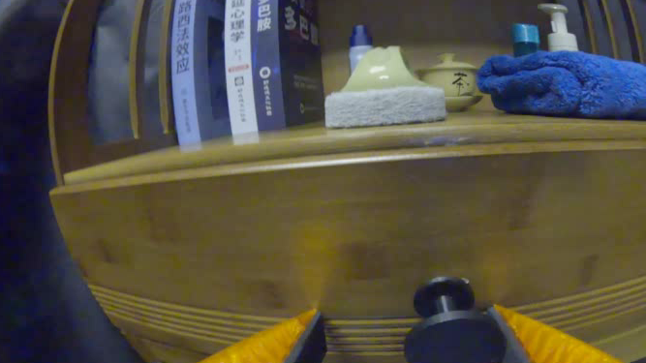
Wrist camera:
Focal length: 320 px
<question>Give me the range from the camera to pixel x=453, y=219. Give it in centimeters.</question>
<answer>approximately 11.5 cm</answer>
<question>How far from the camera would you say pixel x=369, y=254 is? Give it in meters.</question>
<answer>approximately 0.128 m</answer>
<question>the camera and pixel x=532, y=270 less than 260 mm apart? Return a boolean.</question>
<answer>true</answer>
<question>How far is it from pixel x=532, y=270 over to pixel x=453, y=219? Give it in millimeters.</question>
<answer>approximately 50 mm</answer>
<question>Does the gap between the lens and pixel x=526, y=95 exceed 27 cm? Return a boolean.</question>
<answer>false</answer>
